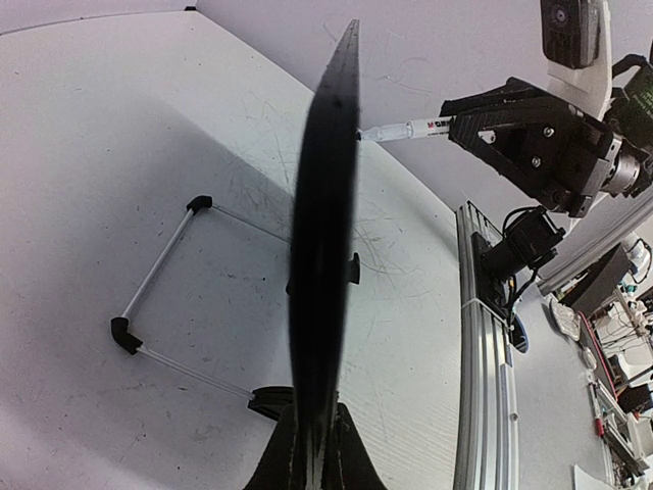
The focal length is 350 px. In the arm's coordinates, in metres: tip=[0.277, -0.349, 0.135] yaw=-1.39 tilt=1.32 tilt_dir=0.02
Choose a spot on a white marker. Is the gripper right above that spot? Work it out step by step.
White marker: at (436, 127)
Spot straight below the gripper: (197, 464)
Error right in the picture ≈ 0.043 m
Error up in the picture ≈ 0.145 m
Picture right, in the arm's axes = (cos(yaw), sin(yaw)) = (cos(-1.39), sin(-1.39)) = (0.180, -0.984)
Picture up, in the arm's axes = (-sin(yaw), cos(yaw)) = (0.984, 0.180)
Move = error right · picture right + error up · picture up = 0.043 · (0.180, -0.984) + 0.145 · (0.984, 0.180) = (0.150, -0.016) m
Goal = tip + move = (0.277, -0.349) + (0.150, -0.016) = (0.427, -0.365) m
Length of the move = √(0.150² + (-0.016)²) = 0.151 m
Lined up (within 0.02 m)? 0.151 ≥ 0.02, so no
